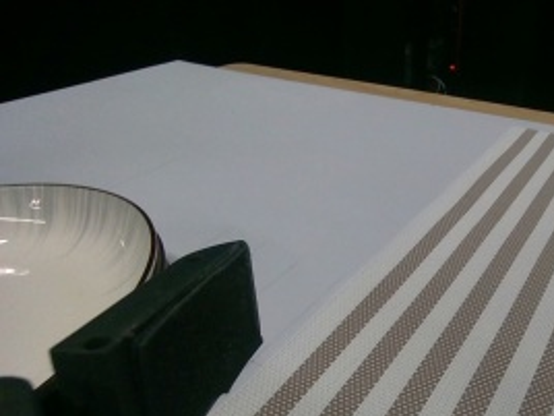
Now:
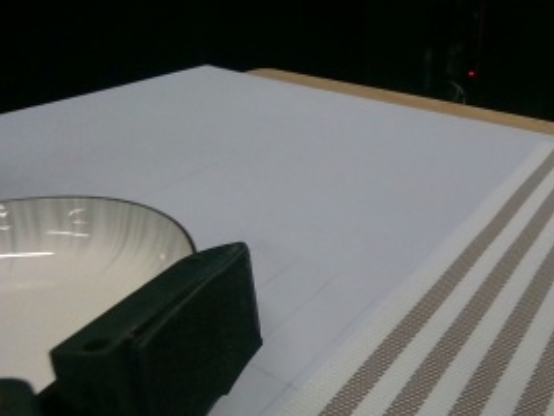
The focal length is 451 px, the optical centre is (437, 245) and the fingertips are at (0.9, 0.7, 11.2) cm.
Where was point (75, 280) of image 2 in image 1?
[36, 267]
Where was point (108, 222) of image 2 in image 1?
[68, 209]
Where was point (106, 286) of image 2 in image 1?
[67, 272]
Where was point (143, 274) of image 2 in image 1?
[102, 260]
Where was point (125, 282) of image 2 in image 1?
[85, 268]
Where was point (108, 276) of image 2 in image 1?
[68, 262]
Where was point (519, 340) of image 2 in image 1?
[471, 328]
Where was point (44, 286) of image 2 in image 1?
[3, 275]
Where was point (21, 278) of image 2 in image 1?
out of view
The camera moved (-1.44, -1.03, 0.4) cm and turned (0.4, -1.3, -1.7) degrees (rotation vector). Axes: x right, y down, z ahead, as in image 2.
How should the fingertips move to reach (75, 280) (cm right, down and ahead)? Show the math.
In image 1: (36, 267)
Lens distortion: small
Corrected for the turn = (36, 267) rotated by (-0.4, 1.3, 1.7) degrees = (53, 258)
Parallax in x = 53 - 75 = -22 px
Pixels from centre = 53 - 437 = -384 px
Depth = (focal length * move right - pixels from centre * move ahead) / parallax = (451 * (-1.44) - (-384) * 0.4) / (-22) = (-649.44 - (-153.6)) / (-22) = -495.84 / (-22) = 22.5 cm
Right of the camera: about -18.3 cm
Down from the camera: about 1.7 cm
From the fingertips = (right, down, depth) - fingertips = (-18.3, 1.7, 22.5) - (0.9, 0.7, 11.2) = (-19.2, 1.0, 11.3) cm
Between the fingers? no
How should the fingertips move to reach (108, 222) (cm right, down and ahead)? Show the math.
In image 1: (68, 209)
Lens distortion: small
Corrected for the turn = (68, 209) rotated by (-0.4, 1.3, 1.7) degrees = (86, 202)
Parallax in x = 86 - 108 = -22 px
Pixels from centre = 86 - 437 = -351 px
Depth = (focal length * move right - pixels from centre * move ahead) / parallax = (451 * (-1.44) - (-351) * 0.4) / (-22) = (-649.44 - (-140.4)) / (-22) = -509.04 / (-22) = 23.1 cm
Right of the camera: about -17.0 cm
Down from the camera: about -1.2 cm
From the fingertips = (right, down, depth) - fingertips = (-17.0, -1.2, 23.1) - (0.9, 0.7, 11.2) = (-17.9, -1.9, 11.9) cm
Between the fingers? no
